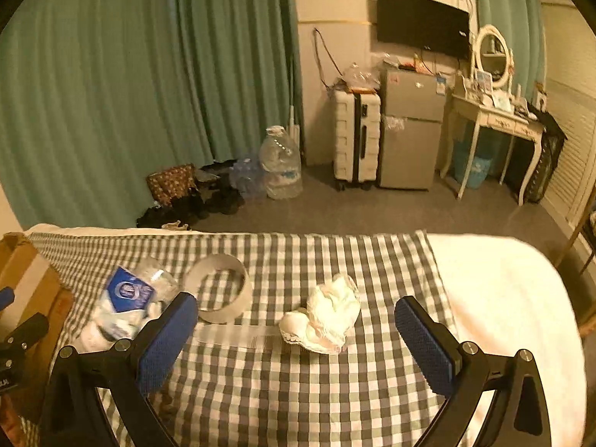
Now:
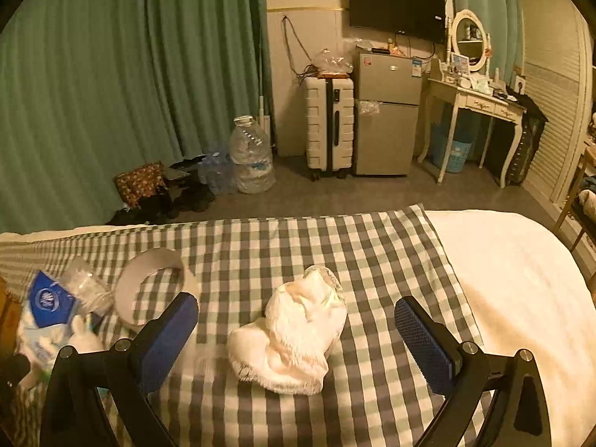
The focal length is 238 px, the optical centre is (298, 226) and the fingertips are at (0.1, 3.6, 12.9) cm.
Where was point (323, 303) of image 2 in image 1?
[344, 300]
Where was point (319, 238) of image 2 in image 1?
[344, 253]
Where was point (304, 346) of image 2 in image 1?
[331, 325]
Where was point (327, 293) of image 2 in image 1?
[347, 293]
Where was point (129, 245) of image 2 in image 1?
[189, 248]
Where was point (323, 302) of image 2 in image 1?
[344, 299]
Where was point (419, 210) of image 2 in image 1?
[422, 234]
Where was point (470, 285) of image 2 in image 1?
[455, 296]
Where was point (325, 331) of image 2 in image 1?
[345, 318]
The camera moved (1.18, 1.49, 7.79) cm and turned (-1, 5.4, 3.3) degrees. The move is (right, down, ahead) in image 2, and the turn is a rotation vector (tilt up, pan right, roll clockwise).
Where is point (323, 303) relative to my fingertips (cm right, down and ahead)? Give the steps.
Same point in image 1: (344, 300)
Lens distortion: too large to triangulate
Depth ≈ 14.9 cm
Right of the camera ≈ 1.7 cm
Down from the camera ≈ 5.0 cm
Offset = (right, down, depth) - fingertips = (1.7, 5.0, 14.9) - (0.1, 3.6, 12.9) = (1.6, 1.4, 2.0) cm
If I closed now, would that point be between the fingertips? no
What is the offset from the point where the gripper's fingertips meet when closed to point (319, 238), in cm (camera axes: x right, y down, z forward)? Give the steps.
Same point in image 1: (344, 253)
Lens distortion: small
Corrected for the turn = (344, 253) rotated by (1, -5.4, -3.3) degrees = (322, 246)
Shift in y = 246 - 238 = 8 px, too small to triangulate
Depth ≈ 22.8 cm
Right of the camera = (x - centre x) * depth / focal length = (319 - 298) * 22.8 / 238 = 2.0 cm
Down from the camera = (y - centre y) * depth / focal length = (238 - 226) * 22.8 / 238 = 1.1 cm
Offset = (right, down, depth) - fingertips = (2.0, 1.1, 22.8) - (0.1, 3.6, 12.9) = (1.9, -2.5, 9.9) cm
If I closed now, would that point be between the fingertips? no
